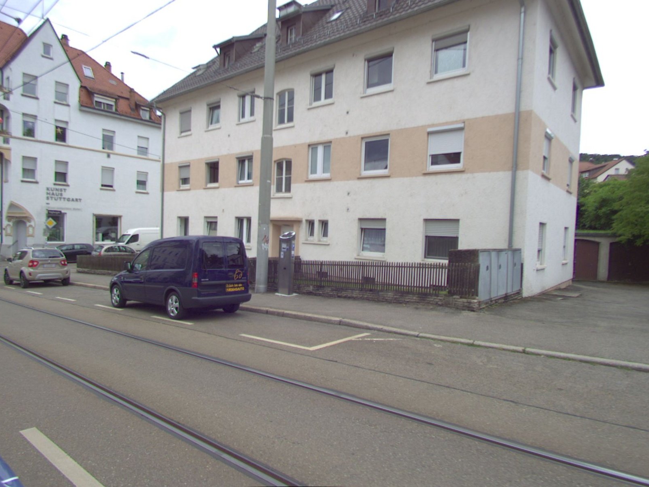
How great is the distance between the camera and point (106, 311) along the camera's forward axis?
31.8 feet

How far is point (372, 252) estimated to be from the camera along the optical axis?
49.4ft

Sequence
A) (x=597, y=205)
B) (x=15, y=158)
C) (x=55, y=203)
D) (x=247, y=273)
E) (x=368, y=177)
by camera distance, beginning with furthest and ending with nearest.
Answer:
(x=55, y=203)
(x=15, y=158)
(x=597, y=205)
(x=368, y=177)
(x=247, y=273)

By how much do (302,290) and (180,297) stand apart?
13.4ft

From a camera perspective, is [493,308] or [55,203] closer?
[493,308]

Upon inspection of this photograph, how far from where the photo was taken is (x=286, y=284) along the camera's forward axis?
13688mm

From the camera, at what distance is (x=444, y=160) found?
1495 cm

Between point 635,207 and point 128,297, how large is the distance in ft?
71.3

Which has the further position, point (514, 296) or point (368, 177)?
point (368, 177)

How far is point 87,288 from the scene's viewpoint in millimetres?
15372

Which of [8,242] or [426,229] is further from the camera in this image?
[8,242]

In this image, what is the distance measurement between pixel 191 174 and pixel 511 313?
58.3 feet

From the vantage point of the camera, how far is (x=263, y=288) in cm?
1174

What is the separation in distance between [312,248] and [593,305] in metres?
9.26

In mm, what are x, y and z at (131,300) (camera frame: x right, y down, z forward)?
(-4727, 1358, 9601)

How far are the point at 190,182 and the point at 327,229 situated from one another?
9.24 meters

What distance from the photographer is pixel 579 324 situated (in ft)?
24.4

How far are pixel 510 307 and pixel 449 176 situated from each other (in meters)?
4.98

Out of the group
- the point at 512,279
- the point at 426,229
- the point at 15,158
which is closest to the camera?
the point at 512,279

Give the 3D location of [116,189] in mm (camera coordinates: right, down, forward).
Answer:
(-18707, -4702, 35126)

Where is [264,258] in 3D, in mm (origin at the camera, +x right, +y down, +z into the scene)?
(-1790, 421, 11821)

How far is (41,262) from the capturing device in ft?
50.1

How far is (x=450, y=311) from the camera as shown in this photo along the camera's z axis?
8.62 meters
